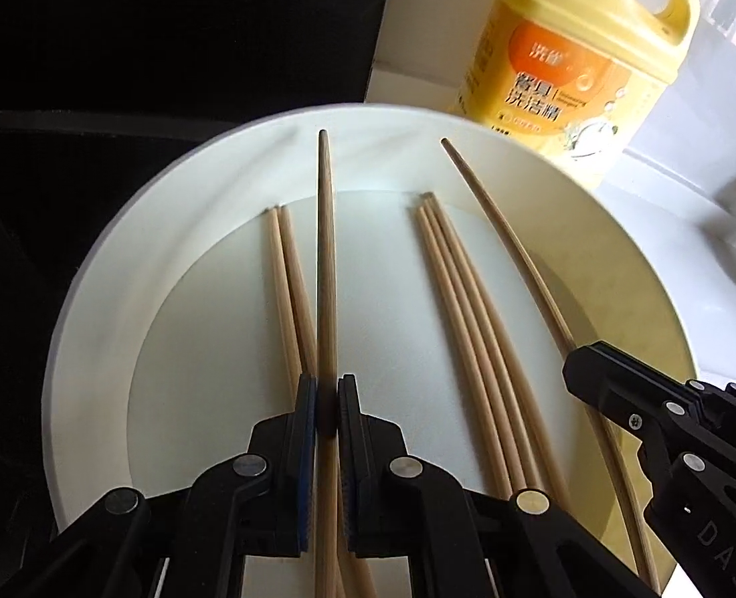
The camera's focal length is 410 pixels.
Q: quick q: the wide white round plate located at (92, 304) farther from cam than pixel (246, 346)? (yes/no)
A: no
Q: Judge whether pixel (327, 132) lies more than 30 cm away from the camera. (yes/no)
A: no
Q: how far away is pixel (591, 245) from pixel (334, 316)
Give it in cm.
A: around 16.6 cm
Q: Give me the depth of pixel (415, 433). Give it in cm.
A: around 17.7 cm
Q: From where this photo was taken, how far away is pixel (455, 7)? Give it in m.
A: around 0.250 m
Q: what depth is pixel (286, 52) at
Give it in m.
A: around 0.217 m
